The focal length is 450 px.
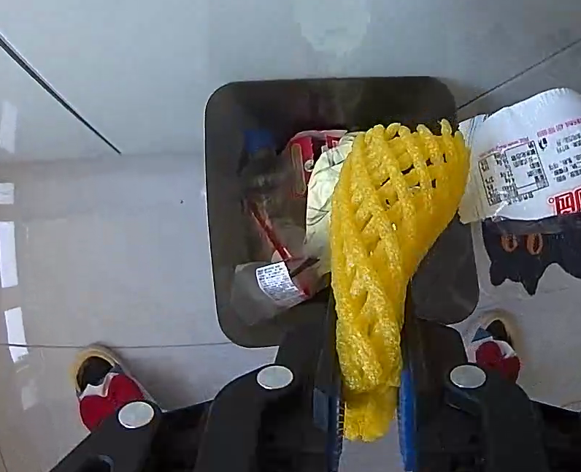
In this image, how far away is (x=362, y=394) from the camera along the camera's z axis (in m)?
0.096

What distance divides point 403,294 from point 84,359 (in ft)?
2.151

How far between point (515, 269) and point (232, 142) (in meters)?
0.605

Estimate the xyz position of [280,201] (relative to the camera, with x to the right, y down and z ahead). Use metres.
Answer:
(-0.009, -0.032, 0.412)

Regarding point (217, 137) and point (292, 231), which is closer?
point (217, 137)

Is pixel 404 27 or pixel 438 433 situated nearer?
pixel 438 433

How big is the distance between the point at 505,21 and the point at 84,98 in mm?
321

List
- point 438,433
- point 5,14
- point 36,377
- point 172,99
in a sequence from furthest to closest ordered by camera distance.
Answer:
point 36,377
point 172,99
point 5,14
point 438,433

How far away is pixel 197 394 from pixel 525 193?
0.637 metres

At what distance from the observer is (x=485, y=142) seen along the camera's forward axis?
0.496 feet

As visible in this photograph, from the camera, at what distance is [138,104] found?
14.28 inches

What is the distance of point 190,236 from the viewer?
0.669 meters

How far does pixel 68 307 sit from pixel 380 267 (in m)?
0.663

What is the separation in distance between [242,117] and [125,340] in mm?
440

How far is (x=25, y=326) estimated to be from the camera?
0.632m

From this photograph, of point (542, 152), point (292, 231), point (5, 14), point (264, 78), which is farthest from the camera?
point (292, 231)

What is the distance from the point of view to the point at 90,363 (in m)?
0.621

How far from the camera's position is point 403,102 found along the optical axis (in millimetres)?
369

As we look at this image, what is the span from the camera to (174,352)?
665mm

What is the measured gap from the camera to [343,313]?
10.2 cm

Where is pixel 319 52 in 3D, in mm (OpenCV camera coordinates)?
(17, -119, 278)

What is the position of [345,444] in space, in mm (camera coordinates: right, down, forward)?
(79, 353, 697)

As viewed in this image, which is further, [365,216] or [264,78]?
[264,78]
